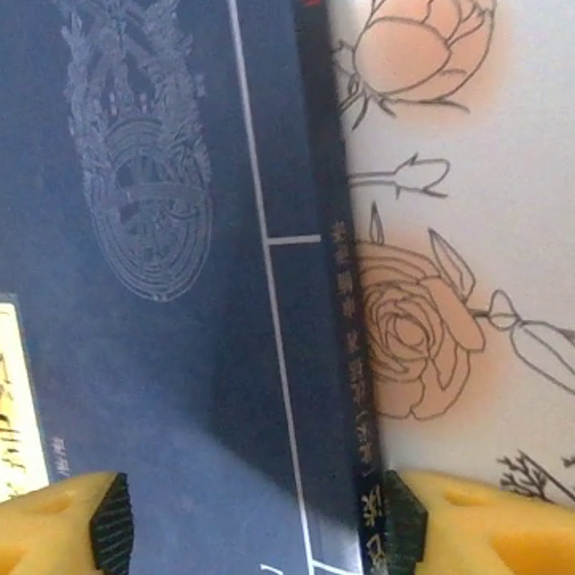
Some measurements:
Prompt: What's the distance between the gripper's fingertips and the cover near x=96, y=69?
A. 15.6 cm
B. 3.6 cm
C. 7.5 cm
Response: C

